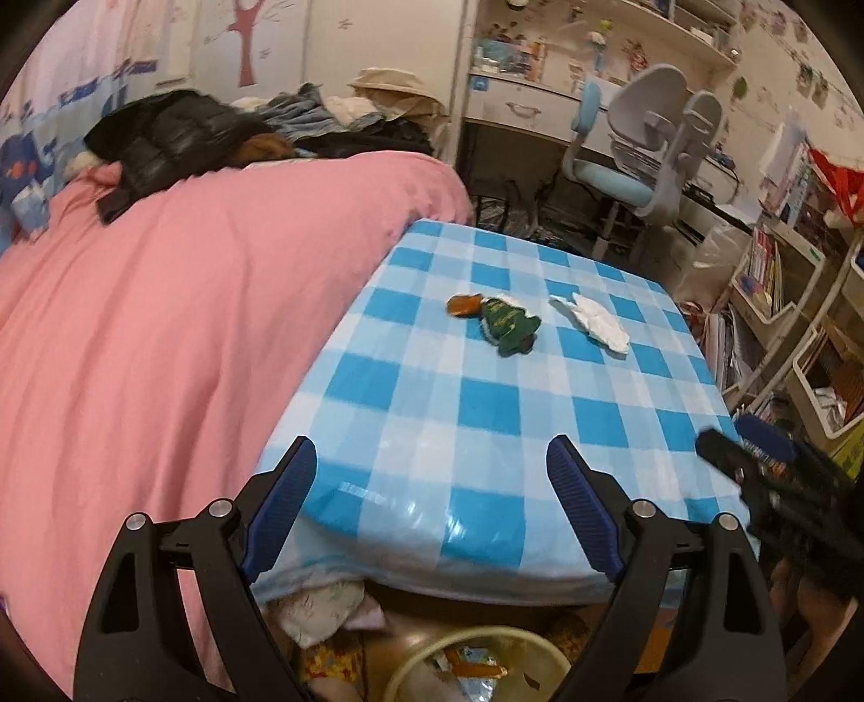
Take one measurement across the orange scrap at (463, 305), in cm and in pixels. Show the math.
Actual span ≈ 3.8 cm
Edges: (446, 305), (481, 305)
Span in pixels = 481 − 446 = 35 px
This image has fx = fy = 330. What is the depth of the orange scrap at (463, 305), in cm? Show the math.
Depth = focal length × actual span / span in pixels = 330 × 3.8 / 35 = 35.8 cm
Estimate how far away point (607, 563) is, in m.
0.060
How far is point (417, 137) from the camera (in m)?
0.924
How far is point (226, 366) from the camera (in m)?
0.235
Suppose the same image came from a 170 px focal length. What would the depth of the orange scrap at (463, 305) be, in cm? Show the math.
Depth = focal length × actual span / span in pixels = 170 × 3.8 / 35 = 18.5 cm
